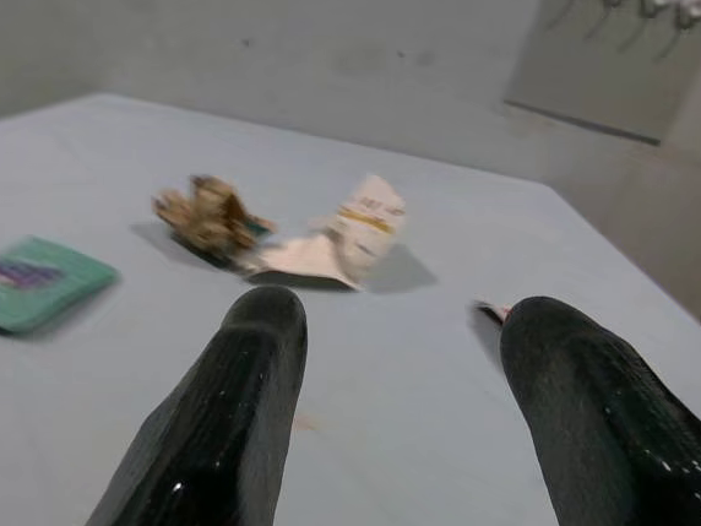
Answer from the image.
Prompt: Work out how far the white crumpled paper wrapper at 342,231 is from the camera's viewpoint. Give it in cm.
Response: 40.5 centimetres.

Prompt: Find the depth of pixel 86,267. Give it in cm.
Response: 32.8 centimetres.

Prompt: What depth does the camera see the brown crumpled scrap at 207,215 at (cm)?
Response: 36.9 centimetres.

